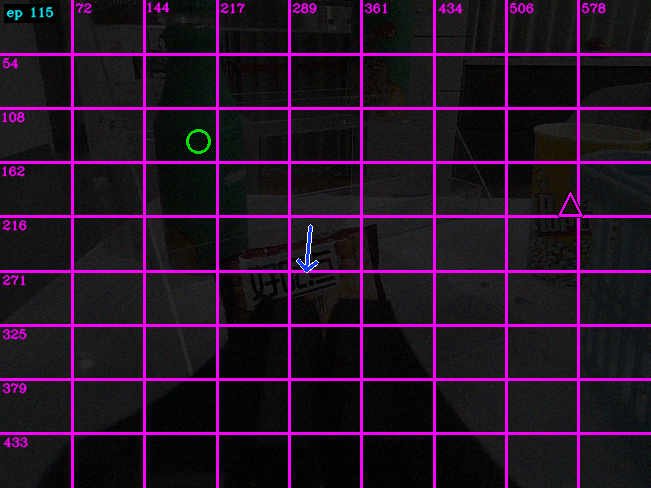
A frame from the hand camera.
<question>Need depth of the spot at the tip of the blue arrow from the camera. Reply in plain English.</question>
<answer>About 14.8 inches from the camera.</answer>
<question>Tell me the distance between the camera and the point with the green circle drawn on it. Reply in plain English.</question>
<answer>Estimated at 13.9 inches.</answer>
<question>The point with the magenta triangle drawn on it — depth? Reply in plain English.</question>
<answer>About 21.6 inches from the camera.</answer>
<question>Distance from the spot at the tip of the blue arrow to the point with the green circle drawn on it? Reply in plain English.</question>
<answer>4.8 inches or so.</answer>
